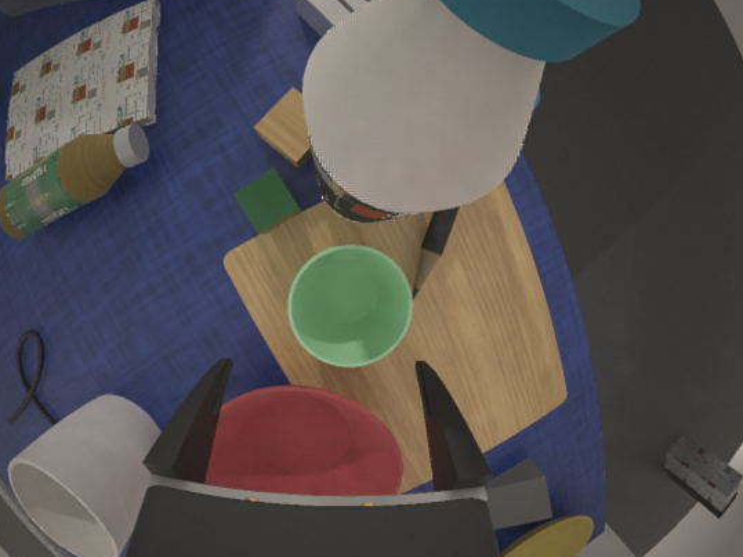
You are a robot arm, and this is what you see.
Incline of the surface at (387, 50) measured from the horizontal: 64 degrees
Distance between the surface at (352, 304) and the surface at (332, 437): 11 centimeters
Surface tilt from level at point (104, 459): 89 degrees
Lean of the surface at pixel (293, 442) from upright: 90 degrees
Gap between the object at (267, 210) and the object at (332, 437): 9 centimeters
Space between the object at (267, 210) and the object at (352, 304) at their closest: 3 centimeters
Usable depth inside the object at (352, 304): 5 centimeters
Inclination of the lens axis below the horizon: 79 degrees
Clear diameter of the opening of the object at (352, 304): 7 centimeters
